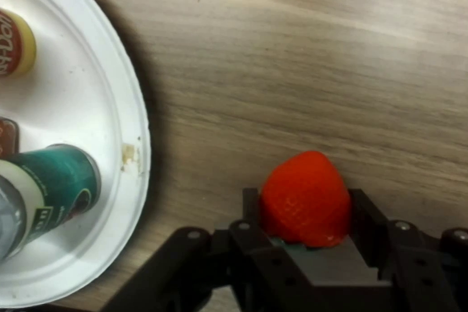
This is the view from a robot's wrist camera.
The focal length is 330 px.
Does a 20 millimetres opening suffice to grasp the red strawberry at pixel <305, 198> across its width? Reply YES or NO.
NO
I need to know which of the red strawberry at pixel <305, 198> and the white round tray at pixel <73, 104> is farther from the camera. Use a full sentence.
Given the red strawberry at pixel <305, 198> and the white round tray at pixel <73, 104>, the farther one from the lens is the white round tray.
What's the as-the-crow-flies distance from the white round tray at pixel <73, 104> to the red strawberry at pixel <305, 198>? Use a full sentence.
The straight-line distance between the white round tray at pixel <73, 104> and the red strawberry at pixel <305, 198> is 0.144 metres.
